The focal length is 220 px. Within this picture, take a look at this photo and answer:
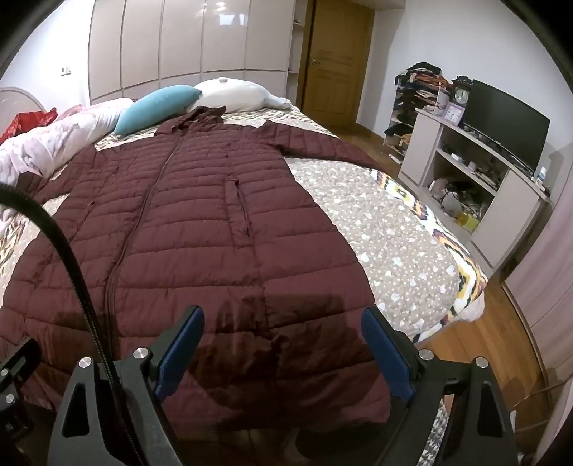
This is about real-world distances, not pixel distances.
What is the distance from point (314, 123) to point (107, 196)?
77.8 centimetres

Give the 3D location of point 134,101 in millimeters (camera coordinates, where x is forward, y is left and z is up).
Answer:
(939, 959, 943)

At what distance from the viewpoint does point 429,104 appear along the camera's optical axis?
131.5 cm

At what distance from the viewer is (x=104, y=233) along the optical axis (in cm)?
23.0

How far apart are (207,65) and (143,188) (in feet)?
6.547

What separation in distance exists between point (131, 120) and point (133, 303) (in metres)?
0.901

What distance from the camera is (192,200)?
28.5 cm

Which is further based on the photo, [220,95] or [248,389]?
[220,95]

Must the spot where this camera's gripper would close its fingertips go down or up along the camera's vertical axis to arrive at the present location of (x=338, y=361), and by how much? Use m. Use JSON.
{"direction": "down", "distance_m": 0.061}

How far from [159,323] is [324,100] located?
3.131 meters

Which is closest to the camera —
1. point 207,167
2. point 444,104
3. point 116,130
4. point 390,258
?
point 390,258

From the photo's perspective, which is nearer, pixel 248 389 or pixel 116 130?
pixel 248 389

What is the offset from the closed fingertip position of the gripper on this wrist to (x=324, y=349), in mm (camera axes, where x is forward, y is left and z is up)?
(41, -34, -50)

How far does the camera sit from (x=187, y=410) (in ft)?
0.440

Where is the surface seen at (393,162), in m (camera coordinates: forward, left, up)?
(1.990, -1.159, 0.896)

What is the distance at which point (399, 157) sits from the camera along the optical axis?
6.436ft

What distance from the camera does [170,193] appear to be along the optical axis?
0.300 metres

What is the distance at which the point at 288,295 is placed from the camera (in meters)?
0.194

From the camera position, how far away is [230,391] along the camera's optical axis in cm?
15.1

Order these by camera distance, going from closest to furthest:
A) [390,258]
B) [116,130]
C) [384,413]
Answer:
[384,413]
[390,258]
[116,130]

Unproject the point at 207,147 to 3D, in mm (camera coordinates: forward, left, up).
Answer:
(446, 172, 229)

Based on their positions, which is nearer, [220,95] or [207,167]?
[207,167]

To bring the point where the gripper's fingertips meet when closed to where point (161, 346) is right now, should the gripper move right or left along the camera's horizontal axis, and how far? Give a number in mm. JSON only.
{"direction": "left", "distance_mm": 50}

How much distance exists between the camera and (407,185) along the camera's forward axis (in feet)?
5.188

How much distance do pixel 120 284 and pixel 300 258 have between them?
0.187 m

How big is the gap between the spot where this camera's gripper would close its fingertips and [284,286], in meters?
0.071

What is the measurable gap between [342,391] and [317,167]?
405mm
